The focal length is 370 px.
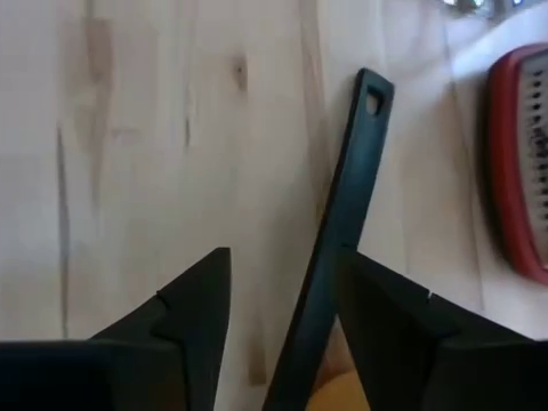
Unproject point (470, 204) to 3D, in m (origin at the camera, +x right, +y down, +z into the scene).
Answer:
(0.122, 0.000, 0.237)

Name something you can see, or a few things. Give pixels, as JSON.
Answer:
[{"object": "black slotted spoon", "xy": [337, 246]}]

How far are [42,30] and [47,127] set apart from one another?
43mm

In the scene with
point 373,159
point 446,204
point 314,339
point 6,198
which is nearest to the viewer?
point 6,198

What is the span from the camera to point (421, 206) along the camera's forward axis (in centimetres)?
22.2

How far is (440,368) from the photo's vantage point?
57 mm

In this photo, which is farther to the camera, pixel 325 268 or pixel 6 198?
pixel 325 268

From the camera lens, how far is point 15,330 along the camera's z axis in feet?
0.464

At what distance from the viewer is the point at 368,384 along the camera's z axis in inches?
3.30

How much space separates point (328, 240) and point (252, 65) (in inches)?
3.83

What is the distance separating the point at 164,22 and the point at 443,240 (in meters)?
0.195

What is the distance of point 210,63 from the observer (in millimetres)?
181

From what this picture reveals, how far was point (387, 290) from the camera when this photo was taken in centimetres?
7.6

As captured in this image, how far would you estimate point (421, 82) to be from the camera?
0.230 meters

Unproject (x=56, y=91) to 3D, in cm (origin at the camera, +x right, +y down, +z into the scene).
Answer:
(-9.4, -4.9, 15.4)

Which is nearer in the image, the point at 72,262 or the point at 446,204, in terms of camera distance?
the point at 72,262

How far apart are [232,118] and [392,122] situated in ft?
0.317

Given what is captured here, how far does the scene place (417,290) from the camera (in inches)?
3.03
